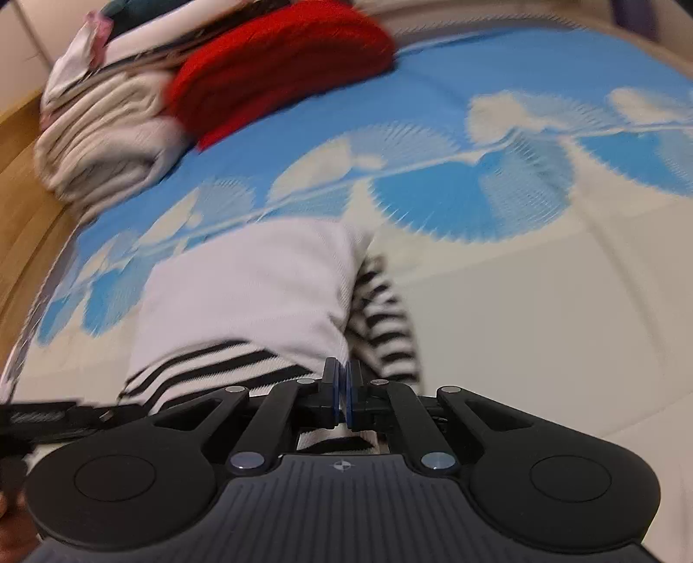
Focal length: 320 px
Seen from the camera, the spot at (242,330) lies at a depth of eight inches.
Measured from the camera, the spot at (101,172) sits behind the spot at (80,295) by seven inches.
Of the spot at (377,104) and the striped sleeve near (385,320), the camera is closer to the striped sleeve near (385,320).
